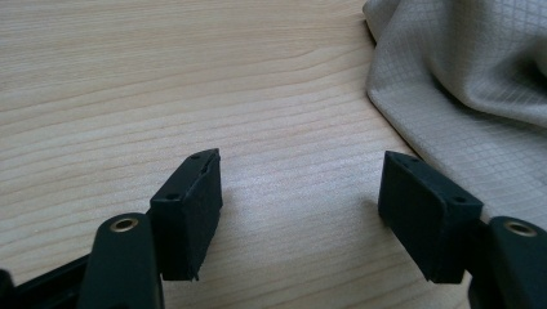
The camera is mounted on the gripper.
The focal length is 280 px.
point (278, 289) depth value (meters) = 0.090
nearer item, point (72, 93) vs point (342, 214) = point (342, 214)
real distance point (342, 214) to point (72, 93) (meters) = 0.135
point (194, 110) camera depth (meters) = 0.127
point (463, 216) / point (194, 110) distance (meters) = 0.108
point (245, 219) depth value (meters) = 0.102
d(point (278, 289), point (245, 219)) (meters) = 0.026
